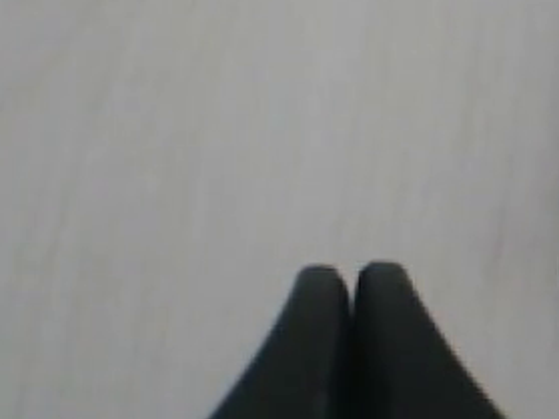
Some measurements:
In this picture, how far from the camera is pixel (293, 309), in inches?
4.1 in.

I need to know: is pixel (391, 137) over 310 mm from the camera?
nope

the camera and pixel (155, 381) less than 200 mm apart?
yep

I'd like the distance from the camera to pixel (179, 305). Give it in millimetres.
160 mm.

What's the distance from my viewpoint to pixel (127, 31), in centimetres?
Close to 15.2 cm.

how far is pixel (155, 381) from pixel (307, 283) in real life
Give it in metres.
0.057 m

